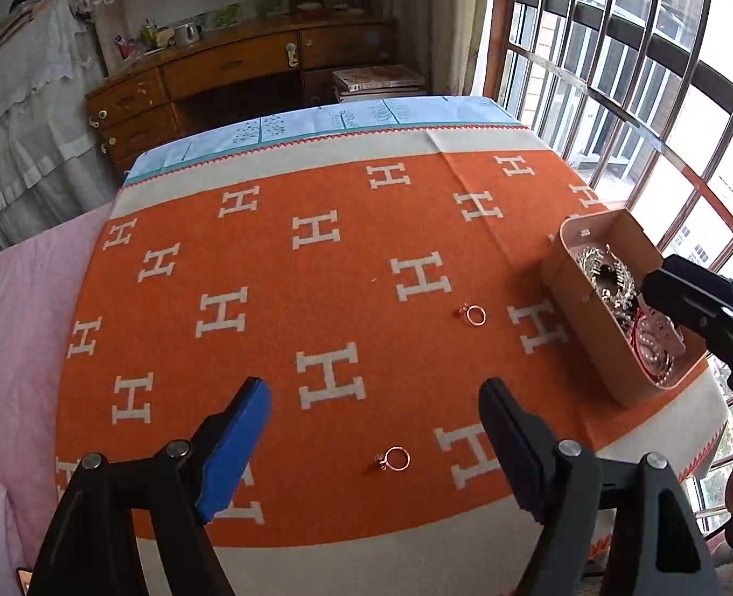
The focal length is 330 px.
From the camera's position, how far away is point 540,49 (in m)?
0.628

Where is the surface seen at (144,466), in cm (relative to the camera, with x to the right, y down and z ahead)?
(-5.9, 4.5, 6.5)

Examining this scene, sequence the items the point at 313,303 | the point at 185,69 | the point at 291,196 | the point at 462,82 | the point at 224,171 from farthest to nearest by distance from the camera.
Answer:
the point at 185,69, the point at 462,82, the point at 224,171, the point at 291,196, the point at 313,303

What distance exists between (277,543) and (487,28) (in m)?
0.949

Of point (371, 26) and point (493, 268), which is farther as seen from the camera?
point (371, 26)

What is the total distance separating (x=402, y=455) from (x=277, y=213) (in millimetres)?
265

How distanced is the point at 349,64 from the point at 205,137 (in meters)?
0.788

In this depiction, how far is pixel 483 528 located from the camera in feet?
0.555

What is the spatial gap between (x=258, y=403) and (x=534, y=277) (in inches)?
10.59

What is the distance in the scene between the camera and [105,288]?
288 millimetres

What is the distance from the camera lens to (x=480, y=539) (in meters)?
0.165

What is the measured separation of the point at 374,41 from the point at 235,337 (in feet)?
3.795

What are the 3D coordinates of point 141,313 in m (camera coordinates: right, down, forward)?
(-0.219, 0.017, 0.269)

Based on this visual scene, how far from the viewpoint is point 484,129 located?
44.4 centimetres

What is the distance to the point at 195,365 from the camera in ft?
0.789

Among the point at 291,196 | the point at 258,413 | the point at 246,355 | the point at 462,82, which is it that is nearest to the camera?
the point at 258,413

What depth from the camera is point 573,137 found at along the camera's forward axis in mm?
636

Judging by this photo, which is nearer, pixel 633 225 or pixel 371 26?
pixel 633 225

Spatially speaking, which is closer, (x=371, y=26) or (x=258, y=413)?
(x=258, y=413)

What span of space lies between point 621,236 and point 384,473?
13.31 inches

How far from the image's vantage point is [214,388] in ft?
0.755

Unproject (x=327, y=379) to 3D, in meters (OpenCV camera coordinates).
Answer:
(-0.028, 0.059, 0.235)

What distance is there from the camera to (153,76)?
79.2cm
